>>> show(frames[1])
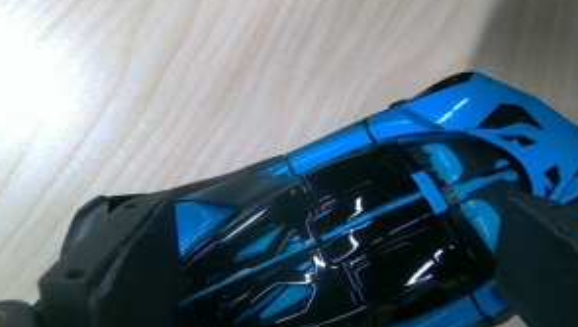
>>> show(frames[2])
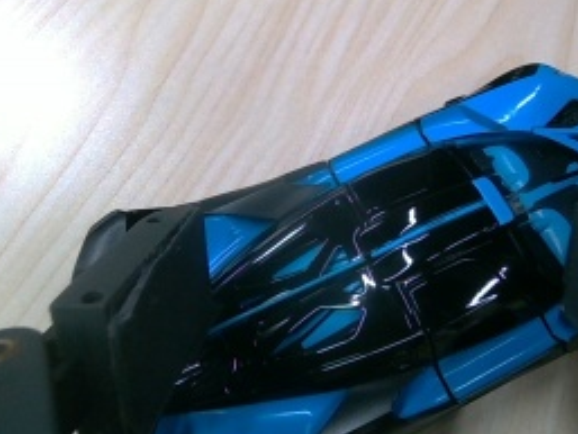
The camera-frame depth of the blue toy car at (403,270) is 9.0 centimeters.
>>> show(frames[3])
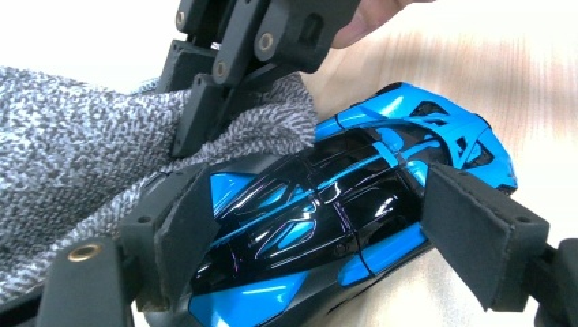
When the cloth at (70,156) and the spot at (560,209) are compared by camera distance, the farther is the spot at (560,209).
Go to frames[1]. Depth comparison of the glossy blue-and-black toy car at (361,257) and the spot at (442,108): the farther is the spot at (442,108).
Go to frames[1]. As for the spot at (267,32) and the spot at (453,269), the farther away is the spot at (267,32).
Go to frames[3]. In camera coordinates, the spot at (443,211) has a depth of 7.9 centimeters.
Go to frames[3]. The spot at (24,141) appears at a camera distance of 9.8 centimeters.
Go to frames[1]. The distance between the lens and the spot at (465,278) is 8.9 centimeters.
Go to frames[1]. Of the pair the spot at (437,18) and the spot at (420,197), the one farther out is the spot at (437,18).
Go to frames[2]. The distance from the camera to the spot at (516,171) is 9.7 centimeters.
